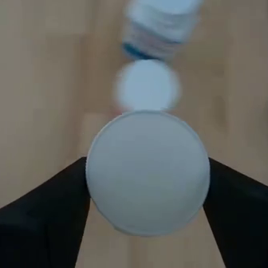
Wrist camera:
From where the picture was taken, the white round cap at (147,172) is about 9 centimetres away.
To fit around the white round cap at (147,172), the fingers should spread 4 centimetres.
